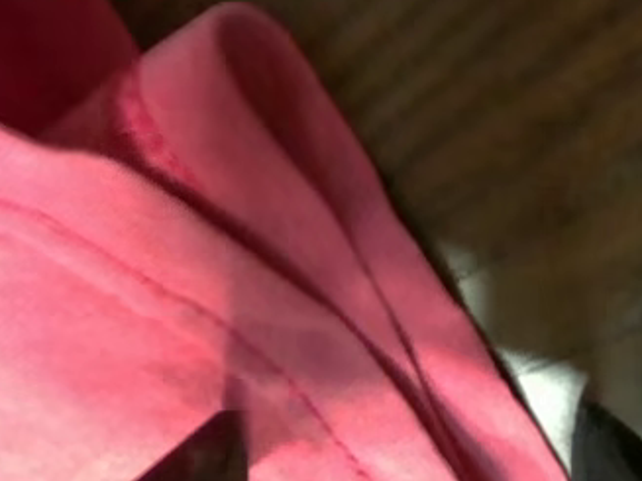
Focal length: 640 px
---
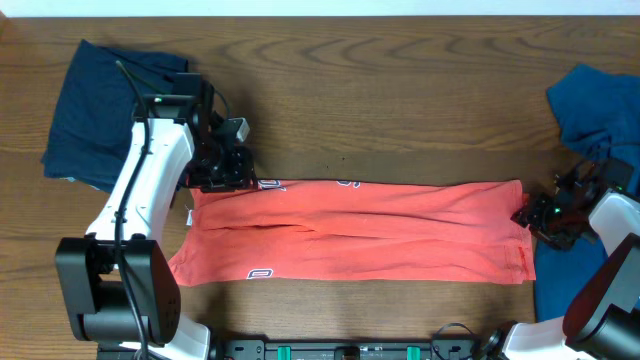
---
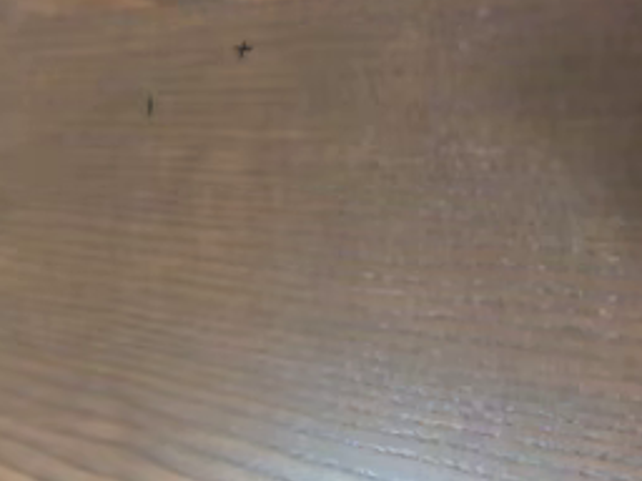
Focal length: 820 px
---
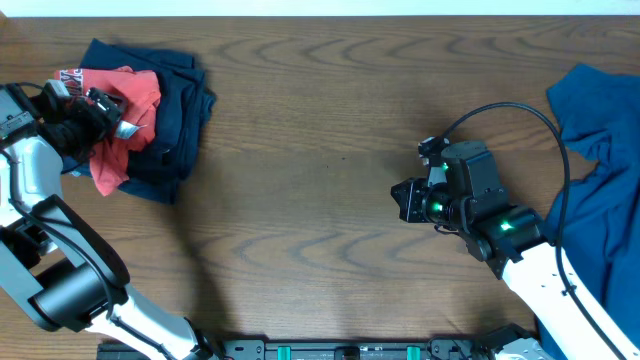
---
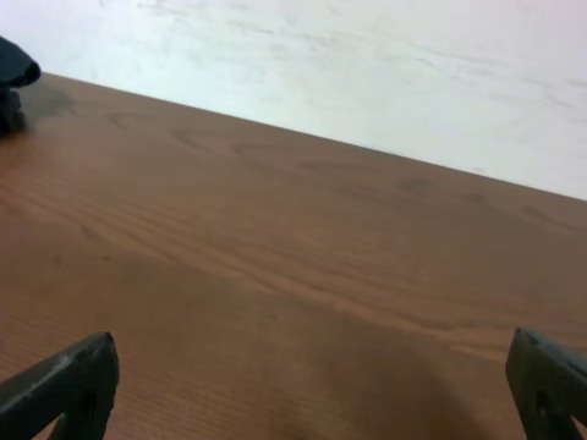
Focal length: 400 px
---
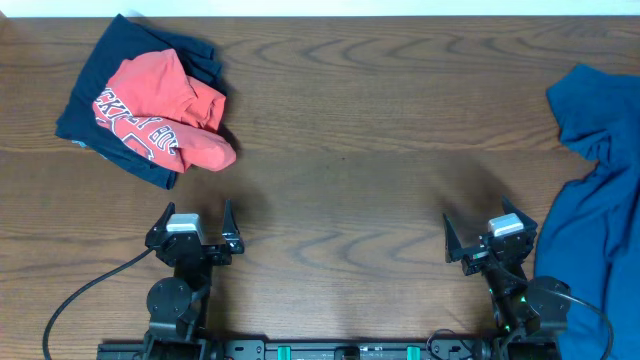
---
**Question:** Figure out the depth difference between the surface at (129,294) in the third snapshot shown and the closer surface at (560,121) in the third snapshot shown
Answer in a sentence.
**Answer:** From the viewpoint, the surface at (129,294) in the third snapshot shown is farther than the surface at (560,121) in the third snapshot shown by approximately 0.038 m.

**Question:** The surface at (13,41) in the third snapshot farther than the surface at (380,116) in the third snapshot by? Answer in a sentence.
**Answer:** The front-to-back separation from the surface at (380,116) in the third snapshot back to the surface at (13,41) in the third snapshot is 0.055 m.

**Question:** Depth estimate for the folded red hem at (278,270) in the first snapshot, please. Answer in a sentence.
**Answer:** The folded red hem at (278,270) in the first snapshot sits 0.088 m from the camera.

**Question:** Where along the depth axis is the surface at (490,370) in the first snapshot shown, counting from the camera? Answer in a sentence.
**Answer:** From the lens, the surface at (490,370) in the first snapshot shown is about 0.089 m away.

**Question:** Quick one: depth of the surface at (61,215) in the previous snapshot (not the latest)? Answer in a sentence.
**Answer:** In camera coordinates, the surface at (61,215) in the previous snapshot (not the latest) has a depth of 0.393 m.

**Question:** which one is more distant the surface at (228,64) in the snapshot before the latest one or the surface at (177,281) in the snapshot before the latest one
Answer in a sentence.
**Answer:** Seen from the camera, of the surface at (228,64) in the snapshot before the latest one and the surface at (177,281) in the snapshot before the latest one the further one is the surface at (228,64) in the snapshot before the latest one.

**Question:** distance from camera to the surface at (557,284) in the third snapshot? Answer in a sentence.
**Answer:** From the lens, the surface at (557,284) in the third snapshot is about 0.231 m away.

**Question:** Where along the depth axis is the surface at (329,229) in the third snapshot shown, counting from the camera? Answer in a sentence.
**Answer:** The image puts the surface at (329,229) in the third snapshot shown at a depth of 0.254 m.

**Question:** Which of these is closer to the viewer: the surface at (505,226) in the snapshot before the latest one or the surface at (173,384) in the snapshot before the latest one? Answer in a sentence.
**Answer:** Checking the surface at (505,226) in the snapshot before the latest one against the surface at (173,384) in the snapshot before the latest one, the one with less depth is the surface at (173,384) in the snapshot before the latest one.

